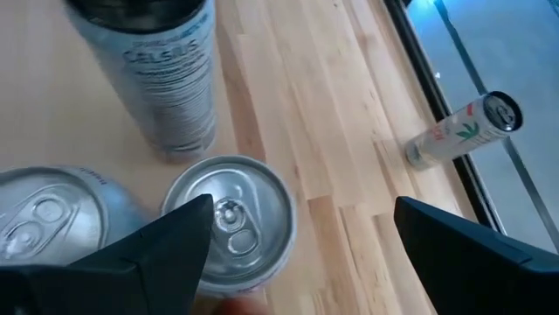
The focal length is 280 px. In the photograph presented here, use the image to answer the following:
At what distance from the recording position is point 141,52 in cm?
10.7

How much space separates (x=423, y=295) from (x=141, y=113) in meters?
0.429

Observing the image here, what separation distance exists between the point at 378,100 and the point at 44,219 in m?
0.480

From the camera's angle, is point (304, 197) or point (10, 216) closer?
point (10, 216)

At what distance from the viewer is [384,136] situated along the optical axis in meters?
0.472

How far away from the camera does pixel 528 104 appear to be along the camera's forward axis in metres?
1.837

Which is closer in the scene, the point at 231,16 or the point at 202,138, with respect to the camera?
the point at 202,138

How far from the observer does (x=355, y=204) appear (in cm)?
42.1

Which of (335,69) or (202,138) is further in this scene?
(335,69)

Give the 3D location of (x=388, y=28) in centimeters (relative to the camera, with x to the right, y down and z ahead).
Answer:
(20.3, -25.3, 55.6)

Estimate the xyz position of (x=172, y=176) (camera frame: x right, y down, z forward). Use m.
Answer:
(-0.094, 0.016, 0.235)

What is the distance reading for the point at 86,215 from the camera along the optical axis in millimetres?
108

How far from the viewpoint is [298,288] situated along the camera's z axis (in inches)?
14.41

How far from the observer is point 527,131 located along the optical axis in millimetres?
1760

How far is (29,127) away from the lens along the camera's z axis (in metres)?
0.224

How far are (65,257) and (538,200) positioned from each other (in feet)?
7.094

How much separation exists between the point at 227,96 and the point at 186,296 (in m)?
0.380

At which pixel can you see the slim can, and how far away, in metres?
(166,71), 0.119 metres
